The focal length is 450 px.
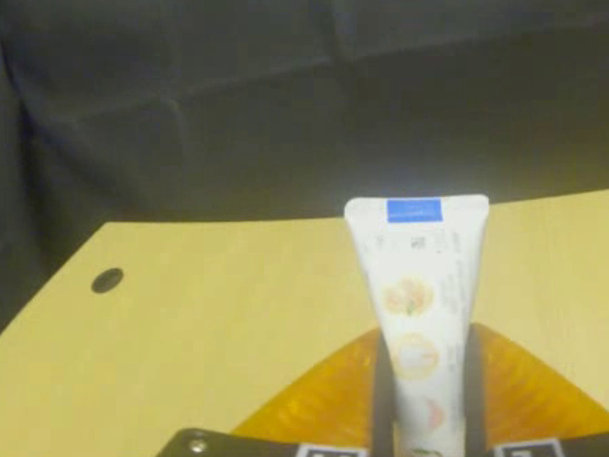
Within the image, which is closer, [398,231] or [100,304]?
[398,231]

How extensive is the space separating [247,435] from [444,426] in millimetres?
68

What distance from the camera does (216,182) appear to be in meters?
0.683

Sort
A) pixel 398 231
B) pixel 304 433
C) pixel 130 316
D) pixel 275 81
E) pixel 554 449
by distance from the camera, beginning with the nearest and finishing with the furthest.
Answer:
pixel 554 449, pixel 304 433, pixel 398 231, pixel 130 316, pixel 275 81

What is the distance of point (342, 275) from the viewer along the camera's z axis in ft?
1.468

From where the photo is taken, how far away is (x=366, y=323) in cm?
38.5

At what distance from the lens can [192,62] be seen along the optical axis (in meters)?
0.576

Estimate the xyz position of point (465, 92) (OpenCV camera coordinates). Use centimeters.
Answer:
(17.6, -16.9, 44.1)

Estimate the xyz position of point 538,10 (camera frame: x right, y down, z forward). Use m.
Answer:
(0.231, -0.250, 0.350)

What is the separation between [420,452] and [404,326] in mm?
57

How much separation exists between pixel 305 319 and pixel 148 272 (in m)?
0.248

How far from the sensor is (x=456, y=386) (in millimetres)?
127

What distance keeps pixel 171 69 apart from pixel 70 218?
591 millimetres

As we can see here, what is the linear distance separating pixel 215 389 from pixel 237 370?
0.099ft

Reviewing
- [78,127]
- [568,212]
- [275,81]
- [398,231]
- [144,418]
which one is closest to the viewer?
[398,231]

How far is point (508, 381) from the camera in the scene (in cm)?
10.7

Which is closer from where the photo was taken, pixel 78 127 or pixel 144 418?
pixel 144 418

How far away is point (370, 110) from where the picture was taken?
50.4cm

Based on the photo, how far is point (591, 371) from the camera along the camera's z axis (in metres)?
0.259

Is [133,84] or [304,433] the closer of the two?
[304,433]

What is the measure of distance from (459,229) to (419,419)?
7.5cm

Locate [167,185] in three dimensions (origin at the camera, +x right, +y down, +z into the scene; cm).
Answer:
(-24.0, -7.3, 73.9)

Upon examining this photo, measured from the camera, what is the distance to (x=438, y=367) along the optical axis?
12.8 centimetres
